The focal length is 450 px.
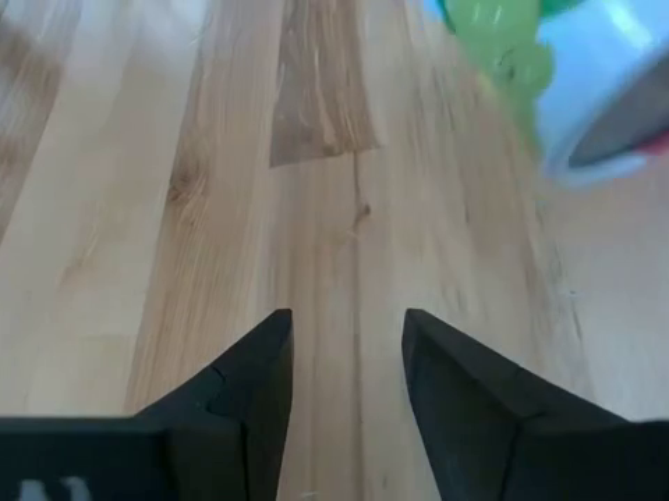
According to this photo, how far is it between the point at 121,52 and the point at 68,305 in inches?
5.82

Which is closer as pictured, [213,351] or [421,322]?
[421,322]

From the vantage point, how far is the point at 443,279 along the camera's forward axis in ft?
0.426

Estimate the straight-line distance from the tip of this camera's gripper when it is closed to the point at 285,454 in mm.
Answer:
41

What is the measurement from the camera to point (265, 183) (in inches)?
6.49

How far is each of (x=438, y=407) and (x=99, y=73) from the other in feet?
0.805

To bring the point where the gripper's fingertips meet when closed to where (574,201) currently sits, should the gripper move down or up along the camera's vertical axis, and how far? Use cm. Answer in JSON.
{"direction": "up", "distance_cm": 3.3}

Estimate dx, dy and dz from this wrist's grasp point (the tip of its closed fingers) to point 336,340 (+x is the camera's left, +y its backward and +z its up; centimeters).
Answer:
(0.2, -2.1, -0.6)

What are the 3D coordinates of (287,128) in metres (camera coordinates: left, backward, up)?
(0.018, -0.174, 0.047)

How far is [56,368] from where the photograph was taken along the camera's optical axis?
156mm

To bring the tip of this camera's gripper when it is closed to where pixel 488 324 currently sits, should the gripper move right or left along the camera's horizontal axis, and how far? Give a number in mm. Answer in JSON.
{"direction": "right", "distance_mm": 38}

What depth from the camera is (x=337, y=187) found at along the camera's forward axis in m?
0.154

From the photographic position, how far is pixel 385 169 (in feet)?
0.499

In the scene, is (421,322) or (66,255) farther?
(66,255)

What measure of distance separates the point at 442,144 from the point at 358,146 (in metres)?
0.028

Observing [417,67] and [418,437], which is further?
[417,67]

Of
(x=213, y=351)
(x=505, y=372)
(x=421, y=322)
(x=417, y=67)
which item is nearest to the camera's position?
(x=505, y=372)

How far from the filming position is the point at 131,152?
7.74 inches

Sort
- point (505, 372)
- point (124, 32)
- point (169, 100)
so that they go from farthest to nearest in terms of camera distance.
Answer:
point (124, 32) → point (169, 100) → point (505, 372)

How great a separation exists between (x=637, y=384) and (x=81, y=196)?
0.689ft

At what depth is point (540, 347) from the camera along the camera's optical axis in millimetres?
115

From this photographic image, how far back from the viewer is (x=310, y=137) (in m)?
0.169

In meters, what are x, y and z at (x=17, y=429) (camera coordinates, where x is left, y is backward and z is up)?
(0.024, -0.032, -0.014)

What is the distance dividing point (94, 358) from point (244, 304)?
0.060 meters

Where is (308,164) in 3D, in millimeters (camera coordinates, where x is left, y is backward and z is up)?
(10, -163, 31)

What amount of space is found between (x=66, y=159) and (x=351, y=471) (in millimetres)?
194

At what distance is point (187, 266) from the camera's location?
0.159 meters
